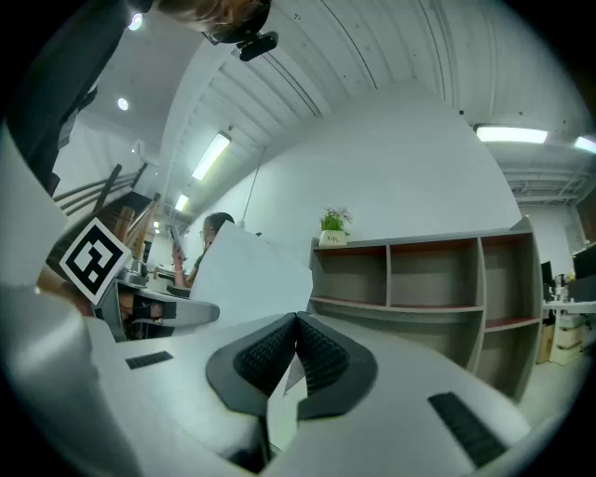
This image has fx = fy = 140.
Question: What is the depth value of the spot at (250, 215)?
Answer: 134.4 centimetres.

Question: Which has the larger distance to the camera, the spot at (333, 296) or the spot at (277, 342)?
Answer: The spot at (333, 296).

Question: I need to know if the spot at (340, 199) is closer than 38 centimetres to the camera.
Answer: No.

Question: What's the distance to the spot at (274, 236) from the camera position?
Answer: 101.1 centimetres.

Question: Does the spot at (409, 260) sit beyond the 70 centimetres mark from the camera?
Answer: No.

Question: depth from camera for the spot at (389, 190)
Answer: 59.1 centimetres.

Question: I want to know how far the spot at (333, 296) is from the spot at (389, 190).
Answer: 57.7 centimetres.

